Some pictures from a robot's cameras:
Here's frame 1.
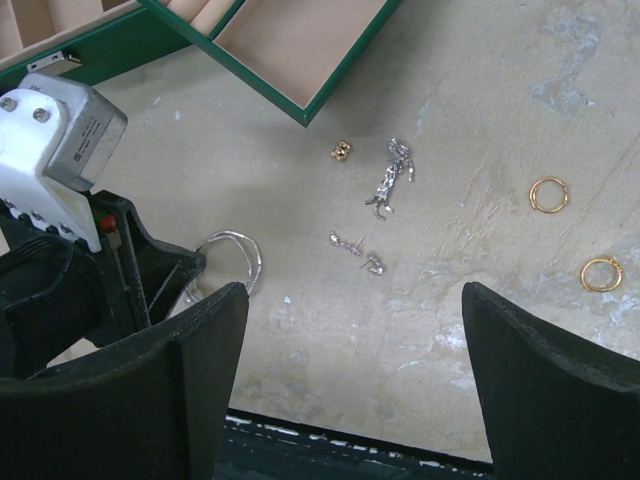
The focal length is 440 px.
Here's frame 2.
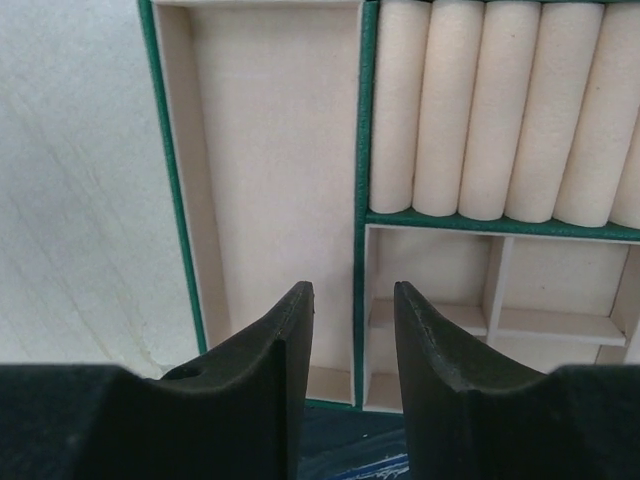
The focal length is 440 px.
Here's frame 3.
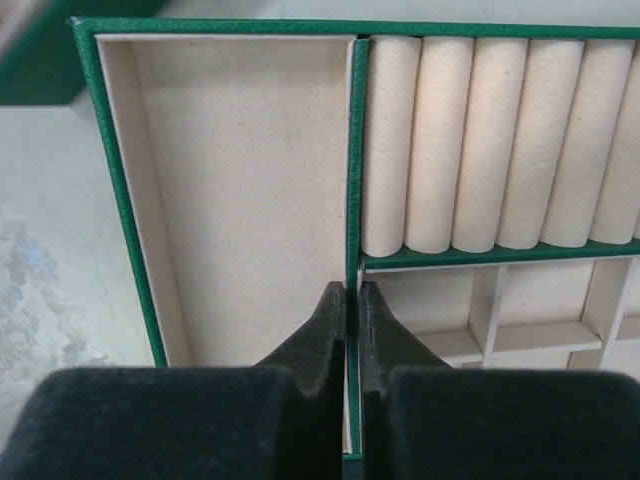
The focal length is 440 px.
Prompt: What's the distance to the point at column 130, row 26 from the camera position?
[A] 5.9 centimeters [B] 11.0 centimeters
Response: B

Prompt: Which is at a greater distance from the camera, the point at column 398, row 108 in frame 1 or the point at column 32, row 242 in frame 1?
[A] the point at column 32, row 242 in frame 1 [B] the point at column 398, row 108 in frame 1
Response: B

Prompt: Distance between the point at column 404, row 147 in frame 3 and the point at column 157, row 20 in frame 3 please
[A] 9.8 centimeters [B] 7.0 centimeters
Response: B

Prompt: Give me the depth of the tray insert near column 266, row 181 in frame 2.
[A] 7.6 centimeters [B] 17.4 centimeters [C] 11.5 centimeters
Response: B

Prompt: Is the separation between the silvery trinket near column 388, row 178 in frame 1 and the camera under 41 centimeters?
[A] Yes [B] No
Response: A

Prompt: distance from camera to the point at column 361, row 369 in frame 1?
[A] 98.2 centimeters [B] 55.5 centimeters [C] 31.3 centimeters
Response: C

